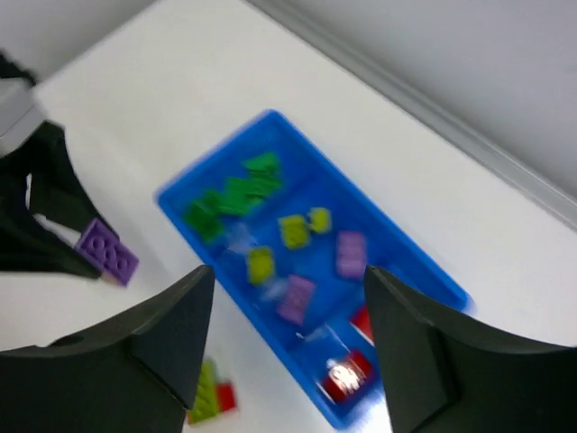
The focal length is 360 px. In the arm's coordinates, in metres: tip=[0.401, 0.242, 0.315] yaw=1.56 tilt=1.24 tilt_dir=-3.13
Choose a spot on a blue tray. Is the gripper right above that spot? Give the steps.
Blue tray: at (313, 184)
Spot straight below the gripper: (305, 333)
Gap right in the picture ~ 0.015 m
Gap up in the picture ~ 0.205 m
Picture right, in the arm's axes = (cos(yaw), sin(yaw)) = (cos(1.56), sin(1.56)) = (0.011, 1.000)
Picture up, in the arm's axes = (-sin(yaw), cos(yaw)) = (-1.000, 0.011)
Move = gap right * picture right + gap up * picture up = 0.015 * (0.011, 1.000) + 0.205 * (-1.000, 0.011) = (-0.205, 0.017) m
Target = tip + move = (0.401, 0.242) + (-0.205, 0.017) = (0.196, 0.259) m
Length of the move = sqrt((-0.205)**2 + 0.017**2) = 0.206 m
Lined up (within 0.02 m)? 0.206 >= 0.02, so no
